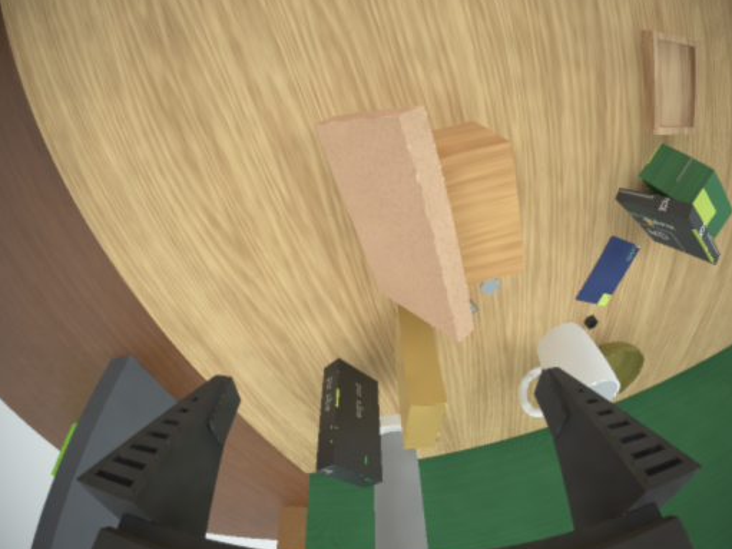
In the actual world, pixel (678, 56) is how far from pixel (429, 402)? 38.0 centimetres
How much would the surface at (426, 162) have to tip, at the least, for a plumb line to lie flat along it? 56°
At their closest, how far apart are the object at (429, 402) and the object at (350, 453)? 4.7 centimetres
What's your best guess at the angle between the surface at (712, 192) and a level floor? 0°
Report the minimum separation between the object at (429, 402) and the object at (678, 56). 27.6 centimetres
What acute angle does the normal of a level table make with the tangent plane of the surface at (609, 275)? 90°
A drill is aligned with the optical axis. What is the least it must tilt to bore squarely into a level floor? 35°
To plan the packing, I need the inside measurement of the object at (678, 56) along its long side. 8.1 centimetres
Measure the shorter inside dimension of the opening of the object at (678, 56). 5.5 centimetres
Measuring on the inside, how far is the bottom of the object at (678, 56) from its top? 0.8 centimetres
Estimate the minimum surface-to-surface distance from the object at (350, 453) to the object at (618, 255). 25.3 centimetres
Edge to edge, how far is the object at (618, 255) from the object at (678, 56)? 11.4 centimetres
